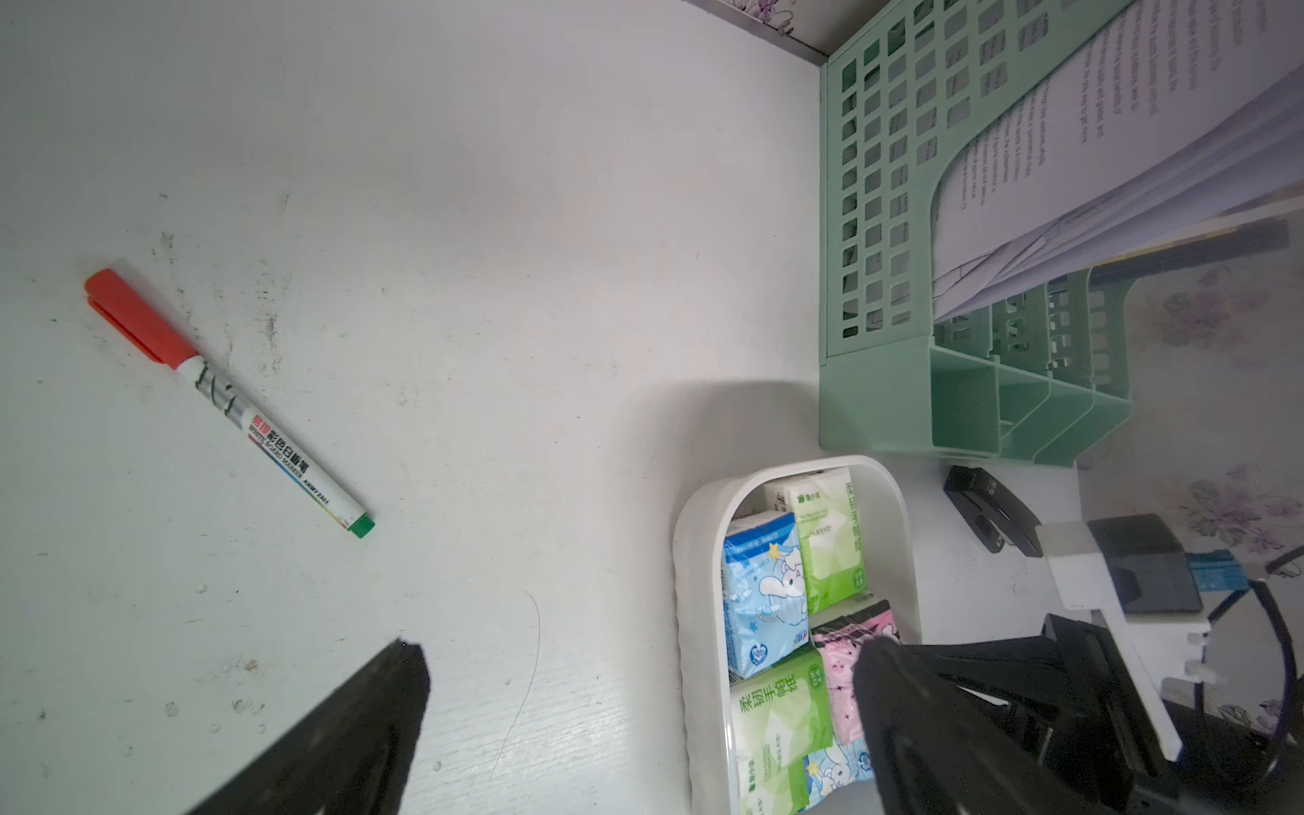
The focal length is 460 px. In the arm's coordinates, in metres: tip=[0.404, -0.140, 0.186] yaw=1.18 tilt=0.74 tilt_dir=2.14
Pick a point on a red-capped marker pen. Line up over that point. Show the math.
Red-capped marker pen: at (225, 396)
Where the gripper would land: (494, 535)
Error right in the picture ≈ -0.117 m
Error up in the picture ≈ 0.065 m
Picture right, in the arm's axes = (cos(yaw), sin(yaw)) = (cos(1.18), sin(1.18)) = (0.381, 0.925)
Picture up, in the arm's axes = (-sin(yaw), cos(yaw)) = (-0.925, 0.381)
Move = error right × picture right + error up × picture up = -0.117 × (0.381, 0.925) + 0.065 × (-0.925, 0.381) = (-0.105, -0.083) m
Target = tip + move = (0.404, -0.140) + (-0.105, -0.083) = (0.299, -0.223) m
Distance to move = √((-0.105)² + (-0.083)²) = 0.134 m
Lined up before the move (within 0.02 m)? 0.134 ≥ 0.02, so no
